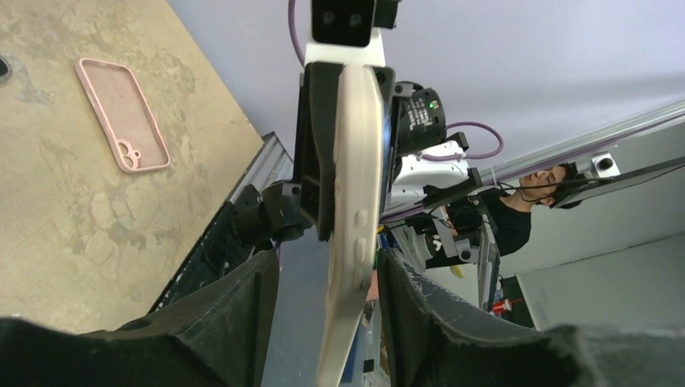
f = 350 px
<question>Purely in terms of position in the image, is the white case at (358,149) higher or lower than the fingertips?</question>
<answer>Higher.</answer>
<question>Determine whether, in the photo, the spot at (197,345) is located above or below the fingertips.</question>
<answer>Below.</answer>
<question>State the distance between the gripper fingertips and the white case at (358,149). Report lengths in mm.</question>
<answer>63 mm.</answer>
